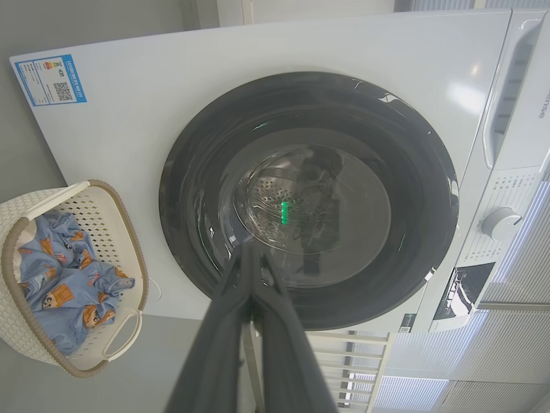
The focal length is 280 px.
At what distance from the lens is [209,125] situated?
386mm

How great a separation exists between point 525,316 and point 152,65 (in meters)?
2.016

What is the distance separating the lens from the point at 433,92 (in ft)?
1.187

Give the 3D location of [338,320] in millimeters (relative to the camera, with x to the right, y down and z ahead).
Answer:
(122, 218, 555)

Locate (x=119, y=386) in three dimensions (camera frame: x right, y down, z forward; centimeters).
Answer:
(-39.0, 45.2, 68.4)

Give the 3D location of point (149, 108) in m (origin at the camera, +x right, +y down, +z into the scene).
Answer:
(-0.188, -0.147, 0.409)

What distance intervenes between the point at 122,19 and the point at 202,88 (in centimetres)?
51.9

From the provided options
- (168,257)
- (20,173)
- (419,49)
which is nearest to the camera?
(419,49)

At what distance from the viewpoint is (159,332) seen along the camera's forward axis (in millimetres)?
890

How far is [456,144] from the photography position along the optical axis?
15.55 inches

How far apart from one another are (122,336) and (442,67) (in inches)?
25.73

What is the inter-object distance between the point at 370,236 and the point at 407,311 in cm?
20.1

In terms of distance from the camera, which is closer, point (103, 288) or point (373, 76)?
point (373, 76)

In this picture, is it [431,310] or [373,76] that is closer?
[373,76]

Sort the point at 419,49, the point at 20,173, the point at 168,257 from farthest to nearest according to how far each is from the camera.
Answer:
1. the point at 168,257
2. the point at 20,173
3. the point at 419,49

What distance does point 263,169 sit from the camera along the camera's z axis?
48.0 centimetres

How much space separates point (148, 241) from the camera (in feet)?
1.816

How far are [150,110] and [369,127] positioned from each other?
0.316 m

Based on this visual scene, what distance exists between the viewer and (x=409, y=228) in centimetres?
45.6

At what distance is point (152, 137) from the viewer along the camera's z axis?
1.423ft

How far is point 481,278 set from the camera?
1.731ft

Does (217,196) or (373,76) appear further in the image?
(217,196)

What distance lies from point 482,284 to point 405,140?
35.3cm
